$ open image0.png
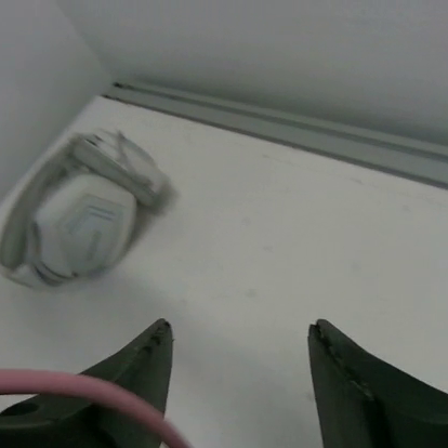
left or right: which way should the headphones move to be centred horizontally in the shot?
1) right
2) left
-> 1) right
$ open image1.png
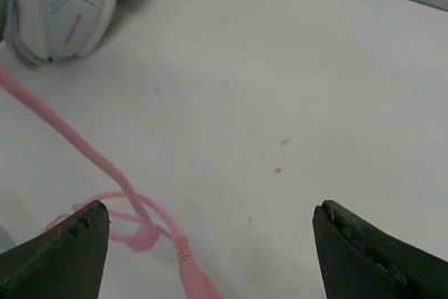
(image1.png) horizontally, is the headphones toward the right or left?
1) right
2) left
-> 2) left
